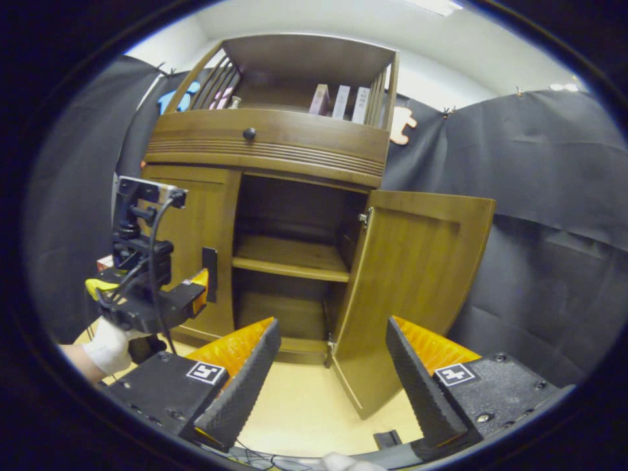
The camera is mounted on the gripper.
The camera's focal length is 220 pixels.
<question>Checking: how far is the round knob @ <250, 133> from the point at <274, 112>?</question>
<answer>0.067m</answer>
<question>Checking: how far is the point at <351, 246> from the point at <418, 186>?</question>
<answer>0.518m</answer>
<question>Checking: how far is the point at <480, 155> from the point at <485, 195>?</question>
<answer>0.188m</answer>
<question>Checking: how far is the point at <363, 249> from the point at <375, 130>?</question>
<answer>0.268m</answer>
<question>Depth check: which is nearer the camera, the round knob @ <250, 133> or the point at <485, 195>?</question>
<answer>The round knob @ <250, 133></answer>
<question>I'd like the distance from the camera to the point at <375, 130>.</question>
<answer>0.347m</answer>
